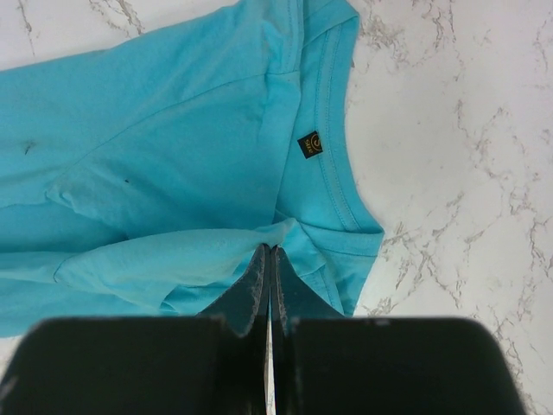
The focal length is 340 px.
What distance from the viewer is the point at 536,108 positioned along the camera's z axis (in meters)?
0.255

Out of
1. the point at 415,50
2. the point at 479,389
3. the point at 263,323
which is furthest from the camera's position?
the point at 415,50

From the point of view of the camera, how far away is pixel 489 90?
0.255m

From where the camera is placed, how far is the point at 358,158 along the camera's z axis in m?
0.263

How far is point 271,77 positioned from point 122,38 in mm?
122

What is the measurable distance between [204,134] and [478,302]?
0.256m

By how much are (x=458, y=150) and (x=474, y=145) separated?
1.3cm

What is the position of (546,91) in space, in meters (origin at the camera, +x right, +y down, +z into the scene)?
(0.206, -0.089, 0.254)

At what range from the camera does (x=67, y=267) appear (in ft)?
0.838

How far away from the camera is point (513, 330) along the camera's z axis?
0.899 feet

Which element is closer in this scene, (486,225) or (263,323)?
(263,323)

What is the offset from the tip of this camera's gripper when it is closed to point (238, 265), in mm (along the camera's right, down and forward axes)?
(-25, 22, 105)

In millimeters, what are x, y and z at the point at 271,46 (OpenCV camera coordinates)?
(-2, -117, 242)

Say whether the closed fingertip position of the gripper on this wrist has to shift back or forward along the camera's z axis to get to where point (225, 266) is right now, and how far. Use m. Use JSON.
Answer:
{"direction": "forward", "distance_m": 0.101}

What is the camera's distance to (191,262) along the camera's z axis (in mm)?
244

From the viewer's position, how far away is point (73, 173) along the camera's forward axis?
0.262 metres

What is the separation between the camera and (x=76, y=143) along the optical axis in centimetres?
26.1

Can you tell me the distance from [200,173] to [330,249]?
11.7cm

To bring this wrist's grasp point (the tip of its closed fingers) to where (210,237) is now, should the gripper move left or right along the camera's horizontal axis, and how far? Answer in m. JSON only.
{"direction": "left", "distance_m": 0.044}

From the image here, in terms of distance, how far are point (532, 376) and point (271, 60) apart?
1.080 ft

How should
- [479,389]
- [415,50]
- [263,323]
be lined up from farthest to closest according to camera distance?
1. [415,50]
2. [263,323]
3. [479,389]

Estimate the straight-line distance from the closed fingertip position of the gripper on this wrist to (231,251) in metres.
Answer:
0.094

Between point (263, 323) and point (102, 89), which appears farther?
point (102, 89)

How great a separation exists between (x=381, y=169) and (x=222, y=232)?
0.430 ft

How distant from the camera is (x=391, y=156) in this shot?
0.262m

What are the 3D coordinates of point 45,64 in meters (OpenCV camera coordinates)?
(-0.179, -0.112, 0.260)

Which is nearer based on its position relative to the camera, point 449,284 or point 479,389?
point 479,389
